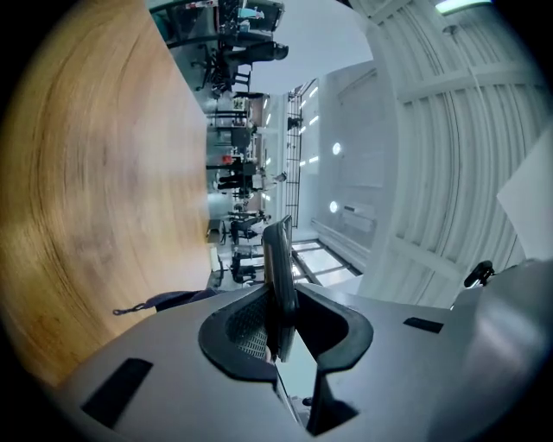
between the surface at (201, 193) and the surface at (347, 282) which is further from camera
the surface at (347, 282)
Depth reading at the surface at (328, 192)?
6.26 m
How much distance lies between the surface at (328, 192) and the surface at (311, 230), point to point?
2.14 m
